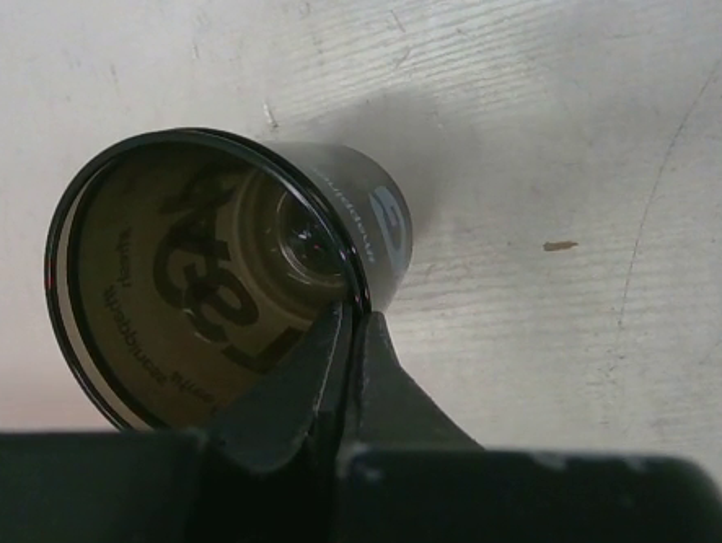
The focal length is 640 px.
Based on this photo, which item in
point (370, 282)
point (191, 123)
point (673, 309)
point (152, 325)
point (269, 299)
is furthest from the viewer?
point (191, 123)

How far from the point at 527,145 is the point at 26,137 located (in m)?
0.228

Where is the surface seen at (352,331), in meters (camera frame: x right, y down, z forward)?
(-0.002, 0.012, 0.127)

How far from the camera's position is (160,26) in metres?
0.263

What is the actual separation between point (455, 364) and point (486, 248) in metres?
0.053

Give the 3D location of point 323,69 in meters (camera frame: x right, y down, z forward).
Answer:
(-0.015, -0.079, 0.249)

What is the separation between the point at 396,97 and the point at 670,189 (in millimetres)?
106

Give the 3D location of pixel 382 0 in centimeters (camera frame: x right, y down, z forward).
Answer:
(0.8, -10.1, 23.4)

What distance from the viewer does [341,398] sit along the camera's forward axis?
0.303 feet

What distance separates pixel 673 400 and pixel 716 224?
0.237 ft

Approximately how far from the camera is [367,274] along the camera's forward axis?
0.508 feet

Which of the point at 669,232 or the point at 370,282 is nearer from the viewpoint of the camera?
the point at 370,282

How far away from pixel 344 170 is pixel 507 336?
110 mm

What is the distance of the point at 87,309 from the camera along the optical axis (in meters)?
0.173

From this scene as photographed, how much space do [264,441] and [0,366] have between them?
0.335m

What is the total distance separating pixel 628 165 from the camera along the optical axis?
228mm

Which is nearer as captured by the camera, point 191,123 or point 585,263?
point 585,263

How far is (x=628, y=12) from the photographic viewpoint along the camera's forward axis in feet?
0.697

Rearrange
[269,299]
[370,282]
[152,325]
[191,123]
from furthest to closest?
1. [191,123]
2. [269,299]
3. [152,325]
4. [370,282]

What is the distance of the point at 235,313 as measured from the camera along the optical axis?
0.210 metres

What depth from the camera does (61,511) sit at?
32mm

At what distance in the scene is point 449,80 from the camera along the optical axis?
9.32 inches

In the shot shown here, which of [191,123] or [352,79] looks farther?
[191,123]
